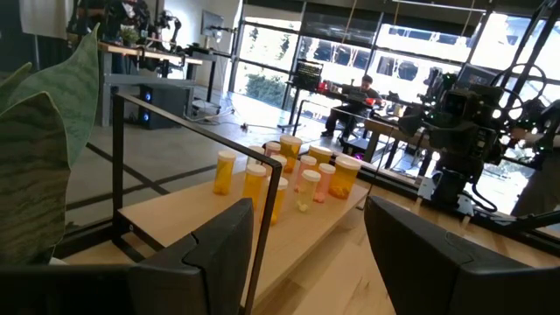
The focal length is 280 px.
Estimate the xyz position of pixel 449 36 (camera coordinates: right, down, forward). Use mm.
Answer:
(2066, -1535, 3475)

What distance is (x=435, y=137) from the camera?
530mm

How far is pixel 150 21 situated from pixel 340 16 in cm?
252.9

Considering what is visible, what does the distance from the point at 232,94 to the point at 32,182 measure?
182.32 inches

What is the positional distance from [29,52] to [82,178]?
2.653 metres

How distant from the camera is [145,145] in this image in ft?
9.405

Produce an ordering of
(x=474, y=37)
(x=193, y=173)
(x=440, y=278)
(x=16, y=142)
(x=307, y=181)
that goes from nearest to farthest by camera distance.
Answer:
1. (x=440, y=278)
2. (x=16, y=142)
3. (x=307, y=181)
4. (x=193, y=173)
5. (x=474, y=37)

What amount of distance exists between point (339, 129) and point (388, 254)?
3.613 meters

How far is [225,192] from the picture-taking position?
418 millimetres

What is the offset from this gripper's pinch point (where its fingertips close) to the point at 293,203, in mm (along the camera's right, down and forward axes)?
(7, 49, 336)

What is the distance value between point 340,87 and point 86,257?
343.3 cm

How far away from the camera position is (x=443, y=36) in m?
3.501

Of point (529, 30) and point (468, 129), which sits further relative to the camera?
point (529, 30)

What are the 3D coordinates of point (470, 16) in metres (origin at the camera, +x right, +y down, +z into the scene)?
(2.225, -1.707, 3.321)

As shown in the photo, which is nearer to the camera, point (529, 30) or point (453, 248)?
point (453, 248)

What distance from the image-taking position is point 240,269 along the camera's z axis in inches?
3.32

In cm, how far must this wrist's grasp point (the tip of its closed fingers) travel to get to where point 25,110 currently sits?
15.8

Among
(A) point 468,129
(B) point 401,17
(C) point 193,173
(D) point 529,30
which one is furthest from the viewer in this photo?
(B) point 401,17

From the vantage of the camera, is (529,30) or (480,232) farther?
(529,30)

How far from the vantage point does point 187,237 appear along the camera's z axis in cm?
7.2

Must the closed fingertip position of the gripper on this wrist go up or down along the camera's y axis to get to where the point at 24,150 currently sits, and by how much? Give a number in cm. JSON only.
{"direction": "up", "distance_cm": 2.5}

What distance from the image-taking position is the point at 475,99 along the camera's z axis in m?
0.530

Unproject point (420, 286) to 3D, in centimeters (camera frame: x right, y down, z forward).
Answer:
(3.4, 3.1, 7.0)

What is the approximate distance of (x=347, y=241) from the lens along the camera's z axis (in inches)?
18.23

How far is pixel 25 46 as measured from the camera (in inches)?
135.63

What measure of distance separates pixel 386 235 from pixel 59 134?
18.3 cm

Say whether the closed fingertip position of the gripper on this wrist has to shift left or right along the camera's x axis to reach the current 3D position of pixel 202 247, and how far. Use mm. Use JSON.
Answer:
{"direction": "left", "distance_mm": 29}
